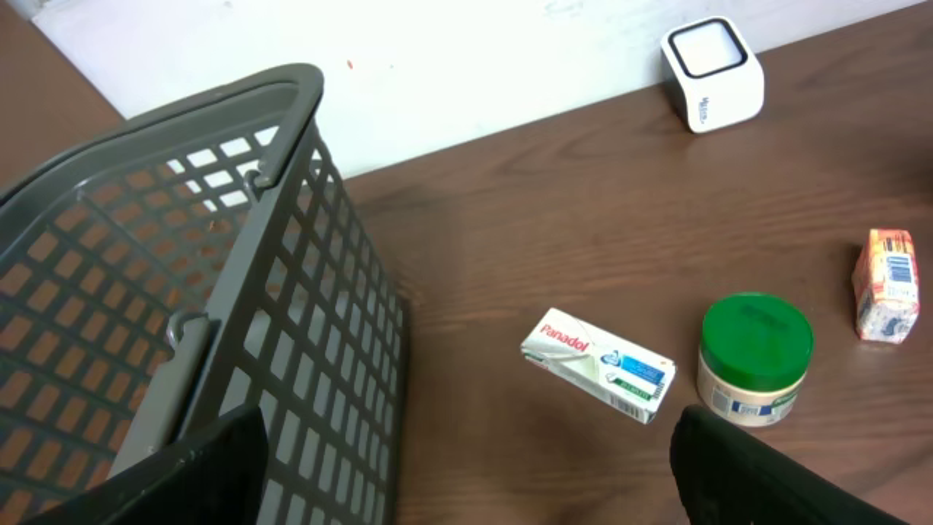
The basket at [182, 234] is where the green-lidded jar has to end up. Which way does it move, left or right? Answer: left
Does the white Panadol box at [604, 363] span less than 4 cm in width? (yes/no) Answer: No.
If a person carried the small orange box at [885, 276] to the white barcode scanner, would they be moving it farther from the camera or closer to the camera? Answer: farther
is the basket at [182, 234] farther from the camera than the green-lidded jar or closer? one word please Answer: farther
